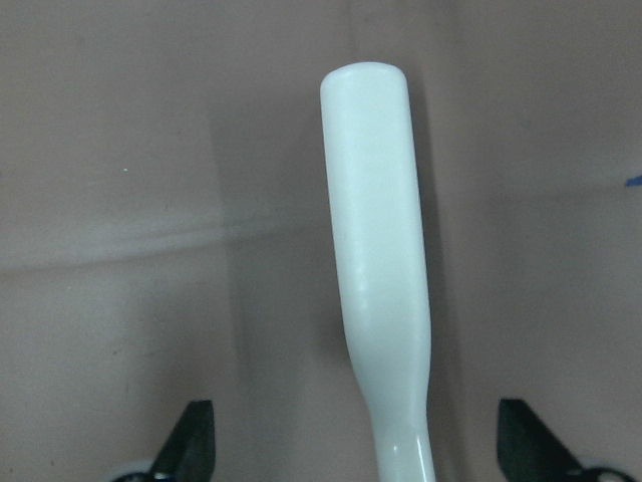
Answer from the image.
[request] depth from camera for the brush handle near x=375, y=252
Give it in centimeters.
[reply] 19.9 centimeters
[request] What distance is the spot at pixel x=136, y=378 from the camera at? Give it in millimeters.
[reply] 259 millimeters
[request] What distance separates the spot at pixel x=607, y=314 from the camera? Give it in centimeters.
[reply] 25.9 centimeters
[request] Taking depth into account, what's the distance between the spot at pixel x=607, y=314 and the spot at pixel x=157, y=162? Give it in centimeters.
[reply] 26.4 centimeters
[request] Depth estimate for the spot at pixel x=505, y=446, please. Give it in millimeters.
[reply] 141 millimeters
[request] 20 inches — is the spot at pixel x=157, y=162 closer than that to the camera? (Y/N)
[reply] Y
